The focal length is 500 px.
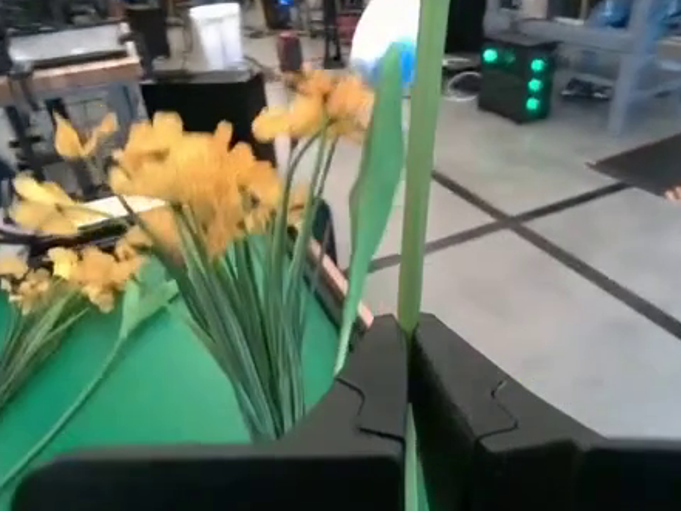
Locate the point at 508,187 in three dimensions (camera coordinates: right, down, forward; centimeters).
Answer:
(82.2, -33.2, 242.2)

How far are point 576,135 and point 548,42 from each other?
0.588 metres

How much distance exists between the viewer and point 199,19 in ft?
13.934

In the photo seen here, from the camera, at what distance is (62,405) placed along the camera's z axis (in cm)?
40.6

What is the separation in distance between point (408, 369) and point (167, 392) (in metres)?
0.370

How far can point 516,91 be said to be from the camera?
3.126m

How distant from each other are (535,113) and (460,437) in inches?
135.13

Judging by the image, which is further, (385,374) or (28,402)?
(28,402)

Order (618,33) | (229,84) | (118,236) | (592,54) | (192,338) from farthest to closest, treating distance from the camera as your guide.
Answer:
(592,54) → (618,33) → (229,84) → (118,236) → (192,338)

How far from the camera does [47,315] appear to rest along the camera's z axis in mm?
467

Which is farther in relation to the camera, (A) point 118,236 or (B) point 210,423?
(A) point 118,236

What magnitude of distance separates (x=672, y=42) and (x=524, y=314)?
8.406ft

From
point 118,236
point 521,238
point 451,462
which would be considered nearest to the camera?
point 451,462

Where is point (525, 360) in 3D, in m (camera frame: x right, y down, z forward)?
(0.558, 0.316, 1.491)

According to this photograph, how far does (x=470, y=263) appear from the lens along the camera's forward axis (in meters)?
1.938

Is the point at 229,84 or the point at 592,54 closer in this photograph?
the point at 229,84

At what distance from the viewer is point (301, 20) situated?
4885mm

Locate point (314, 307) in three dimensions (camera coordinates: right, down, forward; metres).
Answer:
(-0.025, 0.051, 0.484)

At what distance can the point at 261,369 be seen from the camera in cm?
19.3

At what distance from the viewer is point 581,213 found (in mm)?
2163

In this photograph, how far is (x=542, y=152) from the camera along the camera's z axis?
274.7 centimetres

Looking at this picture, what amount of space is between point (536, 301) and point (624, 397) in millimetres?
443

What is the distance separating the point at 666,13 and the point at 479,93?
1.135 meters
